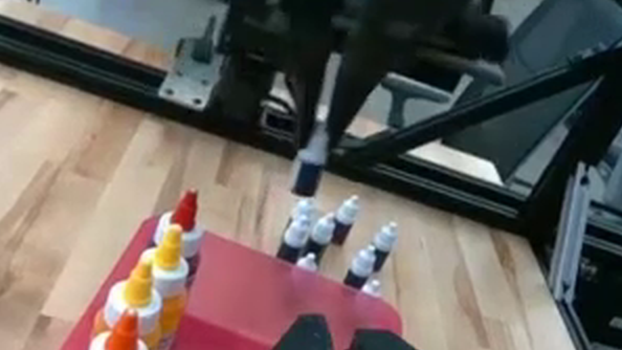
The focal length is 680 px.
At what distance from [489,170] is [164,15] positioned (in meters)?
2.704

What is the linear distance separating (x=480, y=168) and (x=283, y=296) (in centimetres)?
49.9

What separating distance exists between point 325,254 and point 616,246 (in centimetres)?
40.3

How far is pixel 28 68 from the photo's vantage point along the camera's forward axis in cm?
69.2

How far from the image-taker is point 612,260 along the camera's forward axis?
0.797 metres

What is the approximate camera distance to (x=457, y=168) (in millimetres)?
868

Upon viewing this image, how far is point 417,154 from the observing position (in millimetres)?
855

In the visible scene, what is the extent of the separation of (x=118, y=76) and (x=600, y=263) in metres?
0.586

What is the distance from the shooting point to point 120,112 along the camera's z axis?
2.259 ft

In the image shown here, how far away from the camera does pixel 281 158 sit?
73.1 centimetres

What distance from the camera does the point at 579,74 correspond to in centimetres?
69.6

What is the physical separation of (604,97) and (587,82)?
2.5 centimetres

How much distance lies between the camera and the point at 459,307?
616 mm

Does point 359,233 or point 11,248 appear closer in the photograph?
point 11,248

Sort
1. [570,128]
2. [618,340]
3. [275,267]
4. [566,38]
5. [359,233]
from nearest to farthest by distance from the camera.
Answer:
[275,267] → [359,233] → [570,128] → [618,340] → [566,38]

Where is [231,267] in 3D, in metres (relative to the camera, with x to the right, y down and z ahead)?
(-0.055, 0.064, 0.466)

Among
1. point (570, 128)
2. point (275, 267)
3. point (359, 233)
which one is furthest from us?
point (570, 128)

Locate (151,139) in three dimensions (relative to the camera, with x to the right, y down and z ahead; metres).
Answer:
(-0.157, -0.034, 0.667)

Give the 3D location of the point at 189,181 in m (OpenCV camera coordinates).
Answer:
(-0.114, 0.007, 0.630)

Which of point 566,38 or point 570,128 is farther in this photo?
point 566,38

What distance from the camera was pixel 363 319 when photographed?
471 millimetres

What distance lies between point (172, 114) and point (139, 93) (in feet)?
0.132
